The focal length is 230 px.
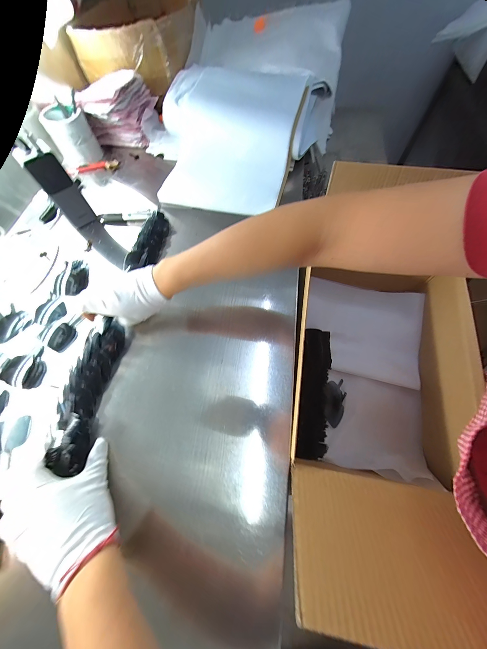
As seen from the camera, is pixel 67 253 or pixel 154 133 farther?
pixel 154 133

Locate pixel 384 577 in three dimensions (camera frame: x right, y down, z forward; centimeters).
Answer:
(12.7, 22.8, 20.8)

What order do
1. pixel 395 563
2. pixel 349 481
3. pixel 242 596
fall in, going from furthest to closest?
pixel 242 596 > pixel 349 481 > pixel 395 563

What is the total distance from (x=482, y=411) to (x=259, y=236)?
0.282 m

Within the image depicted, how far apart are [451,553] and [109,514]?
0.350 m

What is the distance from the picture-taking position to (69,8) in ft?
1.709

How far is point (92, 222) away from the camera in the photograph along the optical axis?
0.491 meters

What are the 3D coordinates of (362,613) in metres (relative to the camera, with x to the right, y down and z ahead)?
(0.095, 0.231, 0.184)

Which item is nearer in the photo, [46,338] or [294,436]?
[294,436]

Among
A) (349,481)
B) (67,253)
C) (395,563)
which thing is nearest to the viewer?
(395,563)

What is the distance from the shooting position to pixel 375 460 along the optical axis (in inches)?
15.26

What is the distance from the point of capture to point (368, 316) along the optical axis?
1.673 feet

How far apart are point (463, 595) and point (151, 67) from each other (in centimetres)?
103.8

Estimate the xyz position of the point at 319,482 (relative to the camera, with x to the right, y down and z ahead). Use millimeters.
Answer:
(91, 189, 275)

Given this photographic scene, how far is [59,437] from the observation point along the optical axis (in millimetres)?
310

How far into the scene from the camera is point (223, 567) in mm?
345

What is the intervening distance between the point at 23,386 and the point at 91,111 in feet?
2.002

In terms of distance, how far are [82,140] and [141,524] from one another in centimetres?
76.2

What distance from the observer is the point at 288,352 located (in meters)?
0.353

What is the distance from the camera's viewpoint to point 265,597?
0.340 meters

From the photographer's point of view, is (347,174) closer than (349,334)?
Yes

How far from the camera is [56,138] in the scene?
535 mm

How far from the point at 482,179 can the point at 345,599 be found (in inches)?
13.39
